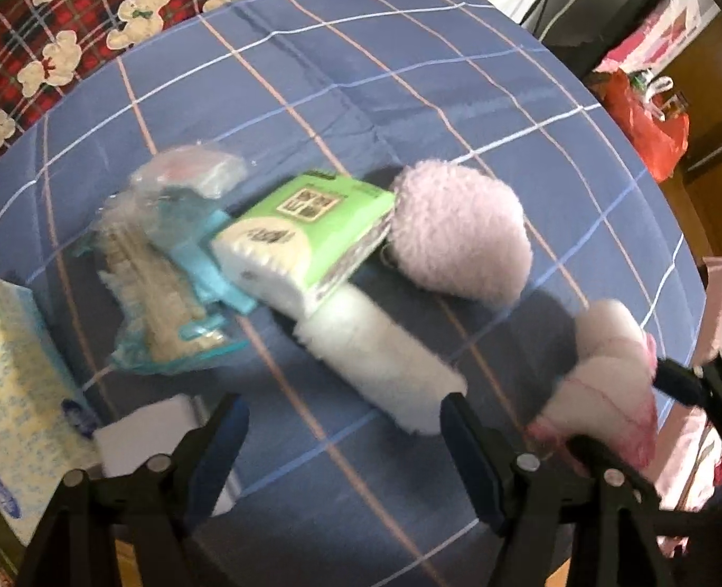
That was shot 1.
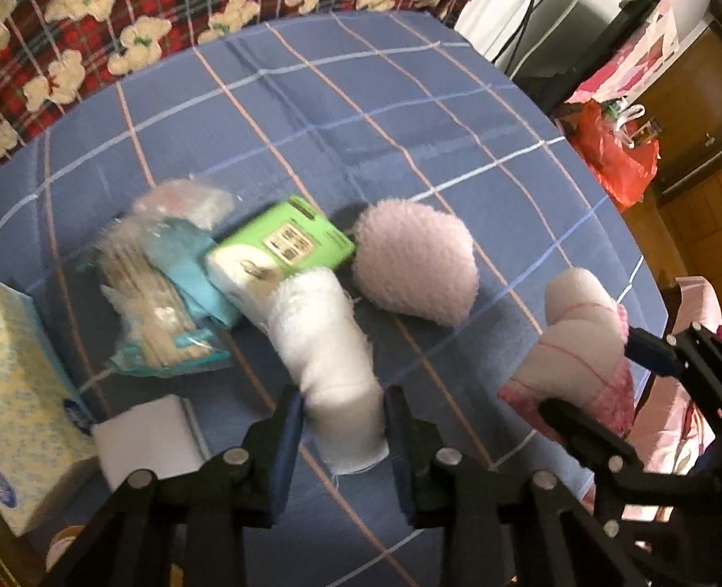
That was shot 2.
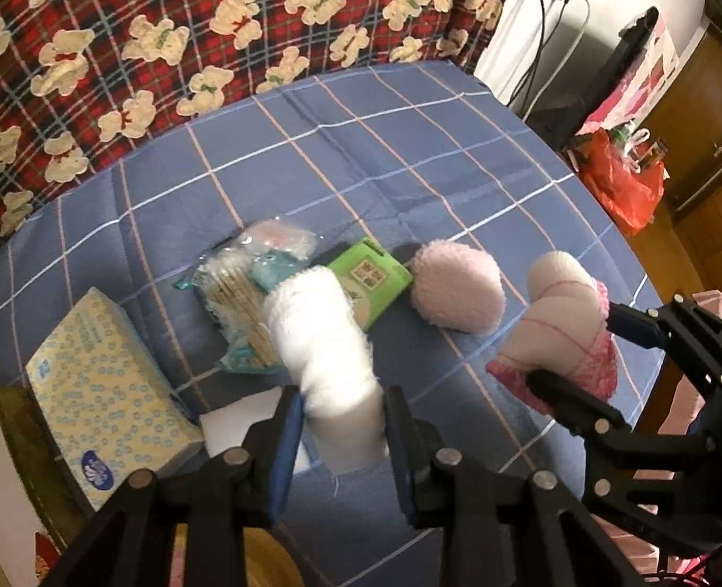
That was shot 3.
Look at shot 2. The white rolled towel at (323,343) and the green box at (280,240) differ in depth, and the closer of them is the white rolled towel.
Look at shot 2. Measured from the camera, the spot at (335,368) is 11 centimeters away.
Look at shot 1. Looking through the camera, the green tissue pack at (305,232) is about 12 centimeters away.
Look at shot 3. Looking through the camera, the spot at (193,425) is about 17 centimeters away.
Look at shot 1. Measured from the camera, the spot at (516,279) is 15 centimeters away.
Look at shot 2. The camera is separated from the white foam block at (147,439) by 12 centimeters.
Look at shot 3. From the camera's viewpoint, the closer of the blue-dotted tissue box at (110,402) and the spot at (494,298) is the blue-dotted tissue box at (110,402).
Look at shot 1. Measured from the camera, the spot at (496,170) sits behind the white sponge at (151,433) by 9 centimeters.
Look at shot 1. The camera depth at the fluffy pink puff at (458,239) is 15 centimeters.
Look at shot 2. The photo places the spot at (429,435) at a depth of 9 centimeters.
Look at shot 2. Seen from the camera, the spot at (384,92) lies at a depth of 27 centimeters.
